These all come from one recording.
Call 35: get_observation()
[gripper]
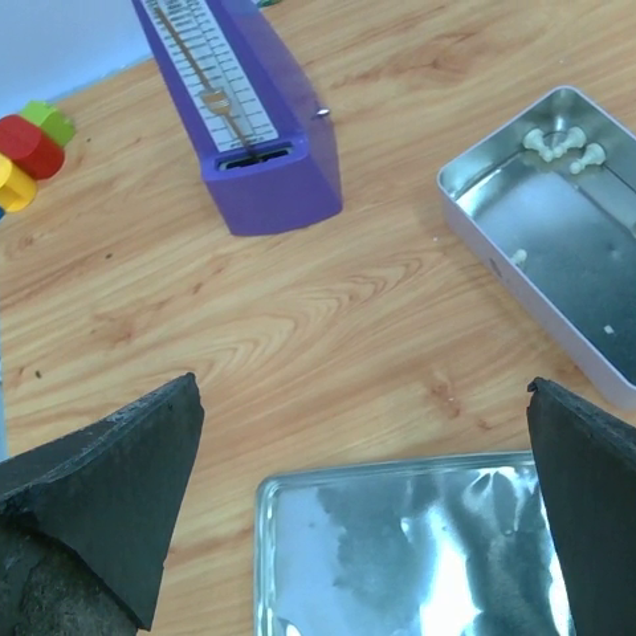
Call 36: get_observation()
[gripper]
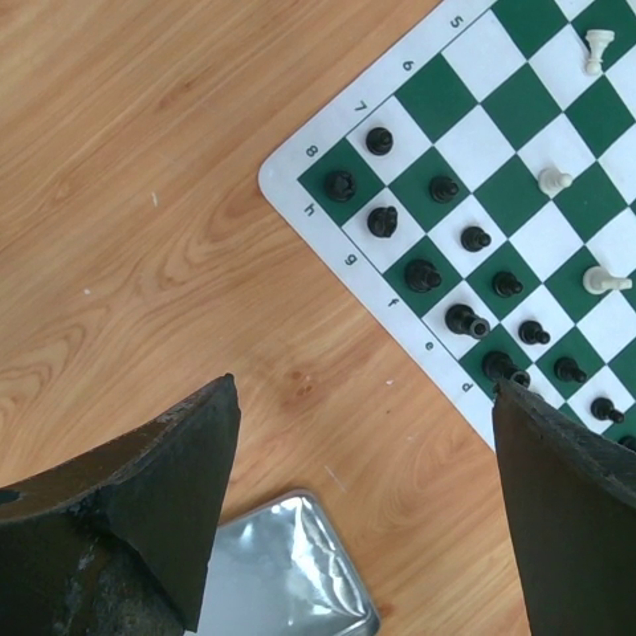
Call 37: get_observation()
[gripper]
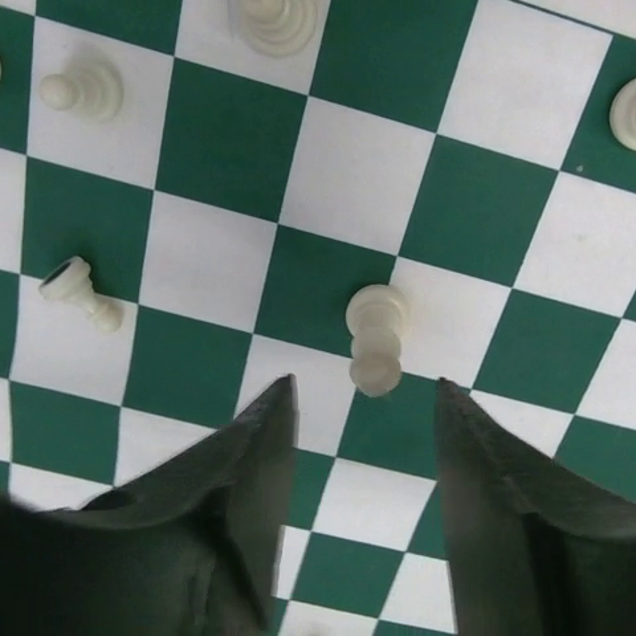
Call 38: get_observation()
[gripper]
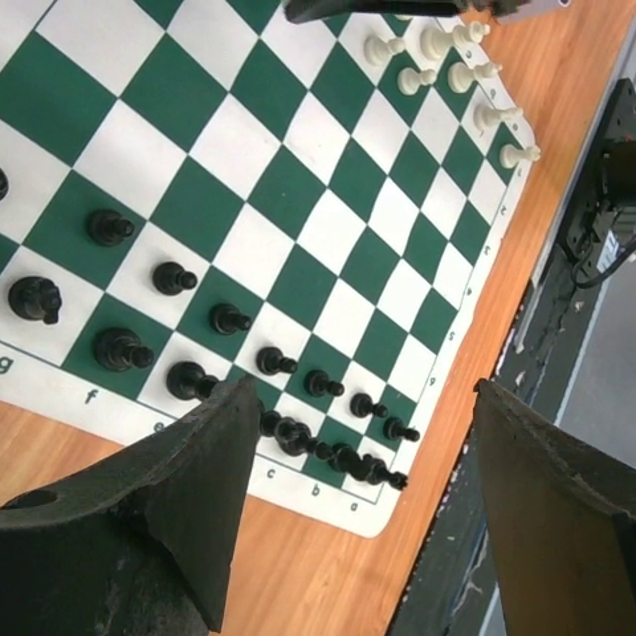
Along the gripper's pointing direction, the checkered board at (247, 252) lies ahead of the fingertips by 13 cm.
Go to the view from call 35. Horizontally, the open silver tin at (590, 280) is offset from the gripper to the right.
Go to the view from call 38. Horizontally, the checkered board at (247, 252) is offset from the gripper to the left.
